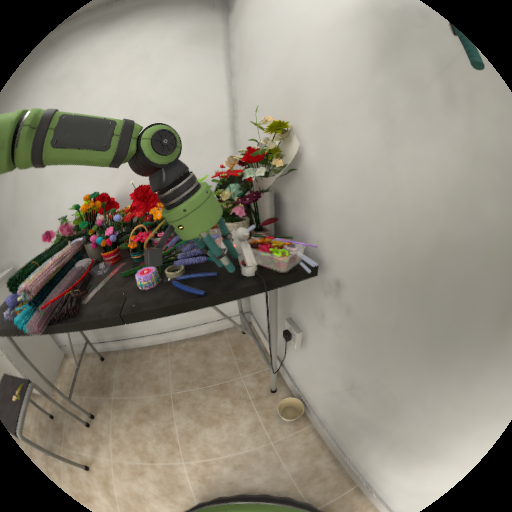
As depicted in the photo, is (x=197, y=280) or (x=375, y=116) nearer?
(x=375, y=116)

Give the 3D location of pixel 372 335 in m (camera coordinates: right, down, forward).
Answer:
(0.221, 0.151, 0.276)

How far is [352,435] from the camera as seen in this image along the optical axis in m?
0.313

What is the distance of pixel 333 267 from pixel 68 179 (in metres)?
1.183

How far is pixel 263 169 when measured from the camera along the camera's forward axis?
322 millimetres

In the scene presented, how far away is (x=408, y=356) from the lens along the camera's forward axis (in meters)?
0.194

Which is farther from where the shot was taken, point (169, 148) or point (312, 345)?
point (312, 345)

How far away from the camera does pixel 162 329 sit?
1013 millimetres

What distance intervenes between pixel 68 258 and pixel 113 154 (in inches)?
19.39

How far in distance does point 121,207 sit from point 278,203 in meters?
0.735

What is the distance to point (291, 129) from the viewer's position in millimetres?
325

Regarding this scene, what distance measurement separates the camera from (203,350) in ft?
3.285

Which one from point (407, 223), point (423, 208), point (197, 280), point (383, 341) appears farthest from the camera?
point (197, 280)

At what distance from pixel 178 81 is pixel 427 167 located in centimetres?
103.1

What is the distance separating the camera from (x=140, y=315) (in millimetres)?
271

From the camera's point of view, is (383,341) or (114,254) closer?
(383,341)

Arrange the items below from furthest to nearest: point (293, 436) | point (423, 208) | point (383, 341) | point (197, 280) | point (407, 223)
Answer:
point (293, 436) → point (197, 280) → point (383, 341) → point (407, 223) → point (423, 208)

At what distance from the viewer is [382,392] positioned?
0.786ft

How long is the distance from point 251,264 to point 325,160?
25.5cm

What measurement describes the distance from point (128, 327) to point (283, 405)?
1011 millimetres

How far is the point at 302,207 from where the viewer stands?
0.426m

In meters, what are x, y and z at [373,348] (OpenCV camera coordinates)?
(0.229, 0.180, 0.274)

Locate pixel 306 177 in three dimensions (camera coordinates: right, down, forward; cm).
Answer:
(11.5, -17.8, 37.9)
